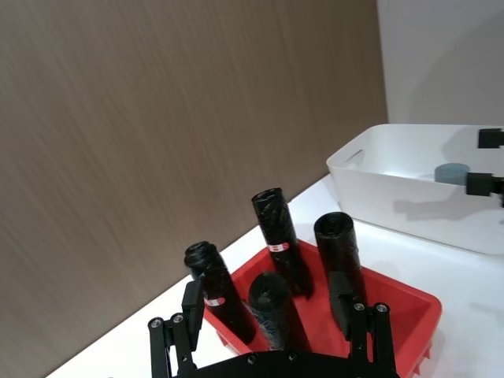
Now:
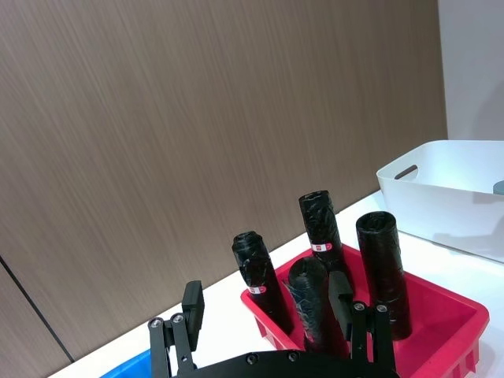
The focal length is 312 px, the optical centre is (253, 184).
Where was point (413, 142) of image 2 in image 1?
[357, 126]
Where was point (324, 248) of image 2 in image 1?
[281, 248]
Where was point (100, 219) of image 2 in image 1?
[25, 239]
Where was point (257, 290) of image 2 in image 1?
[216, 302]
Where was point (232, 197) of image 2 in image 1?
[180, 197]
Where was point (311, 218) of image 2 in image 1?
[266, 219]
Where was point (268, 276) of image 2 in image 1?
[226, 287]
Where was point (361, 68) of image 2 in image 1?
[306, 52]
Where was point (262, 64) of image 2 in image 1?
[202, 51]
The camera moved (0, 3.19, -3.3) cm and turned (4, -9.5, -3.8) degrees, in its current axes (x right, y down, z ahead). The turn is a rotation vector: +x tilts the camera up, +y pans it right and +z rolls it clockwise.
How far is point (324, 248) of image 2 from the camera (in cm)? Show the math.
In image 1: (281, 248)
Lens distortion: small
Without the rotation = (281, 248) rotated by (-4, 9.5, 3.8) degrees = (330, 277)
Parallax in y = 277 - 248 = 29 px
Pixels from centre = 277 - 184 = 93 px
Depth = (focal length * move down - pixels from centre * move ahead) / parallax = (312 * 3.19 - 93 * (-3.3)) / 29 = (995.28 - (-306.9)) / 29 = 1302.18 / 29 = 44.9 cm
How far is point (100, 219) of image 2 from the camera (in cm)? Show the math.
In image 1: (25, 239)
Lens distortion: small
Without the rotation = (25, 239) rotated by (-4, 9.5, 3.8) degrees = (91, 243)
Parallax in y = 243 - 219 = 24 px
Pixels from centre = 243 - 184 = 59 px
Depth = (focal length * move down - pixels from centre * move ahead) / parallax = (312 * 3.19 - 59 * (-3.3)) / 24 = (995.28 - (-194.7)) / 24 = 1189.98 / 24 = 49.6 cm
